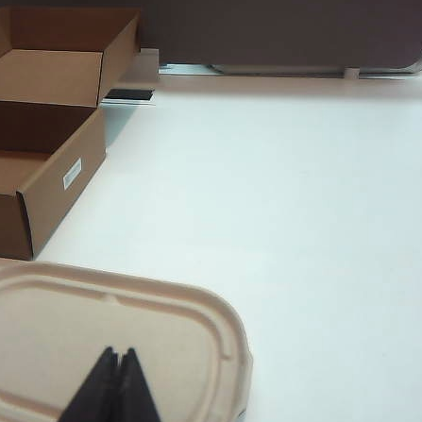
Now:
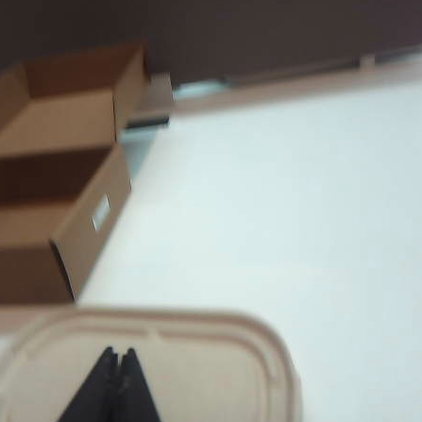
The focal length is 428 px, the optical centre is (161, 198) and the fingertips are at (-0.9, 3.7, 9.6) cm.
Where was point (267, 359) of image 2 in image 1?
[222, 335]
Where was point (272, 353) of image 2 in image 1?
[227, 331]
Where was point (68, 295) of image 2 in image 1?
[27, 250]
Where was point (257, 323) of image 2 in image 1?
[216, 302]
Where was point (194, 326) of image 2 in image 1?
[154, 296]
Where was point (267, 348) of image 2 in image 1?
[222, 325]
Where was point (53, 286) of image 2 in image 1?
[13, 239]
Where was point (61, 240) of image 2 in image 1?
[28, 194]
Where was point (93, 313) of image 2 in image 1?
[53, 271]
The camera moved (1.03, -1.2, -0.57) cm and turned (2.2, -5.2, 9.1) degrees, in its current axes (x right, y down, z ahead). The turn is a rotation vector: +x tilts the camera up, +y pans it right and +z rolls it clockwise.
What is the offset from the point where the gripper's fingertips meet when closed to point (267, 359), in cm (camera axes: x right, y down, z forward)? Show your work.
Match in image 1: (222, 335)
Lens distortion: small
With the camera's turn undone = (222, 335) rotated by (-2.2, 5.2, -9.1) degrees = (286, 341)
Disparity in x = 286 - 267 = 19 px
Pixels from centre = 286 - 161 = 125 px
Depth = (focal length * move right - pixels from centre * move ahead) / disparity = (428 * 1.03 - 125 * (-0.57)) / 19 = (440.84 - (-71.25)) / 19 = 512.09 / 19 = 27.0 cm
Right of the camera = (x - centre x) * depth / focal length = (267 - 161) * 27.0 / 428 = 6.7 cm
Down from the camera = (y - centre y) * depth / focal length = (359 - 198) * 27.0 / 428 = 10.2 cm
From the fingertips = (right, down, depth) - fingertips = (6.7, 10.2, 27.0) - (-0.9, 3.7, 9.6) = (7.6, 6.5, 17.4) cm
Would the fingertips close on that exact spot? no
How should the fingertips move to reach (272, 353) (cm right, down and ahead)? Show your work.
Match in image 1: (227, 331)
Lens distortion: small
With the camera's turn undone = (227, 331) rotated by (-2.2, 5.2, -9.1) degrees = (291, 336)
Disparity in x = 291 - 272 = 19 px
Pixels from centre = 291 - 161 = 130 px
Depth = (focal length * move right - pixels from centre * move ahead) / disparity = (428 * 1.03 - 130 * (-0.57)) / 19 = (440.84 - (-74.1)) / 19 = 514.94 / 19 = 27.1 cm
Right of the camera = (x - centre x) * depth / focal length = (272 - 161) * 27.1 / 428 = 7.0 cm
Down from the camera = (y - centre y) * depth / focal length = (353 - 198) * 27.1 / 428 = 9.8 cm
From the fingertips = (right, down, depth) - fingertips = (7.0, 9.8, 27.1) - (-0.9, 3.7, 9.6) = (7.9, 6.1, 17.5) cm
Would the fingertips close on that exact spot? no
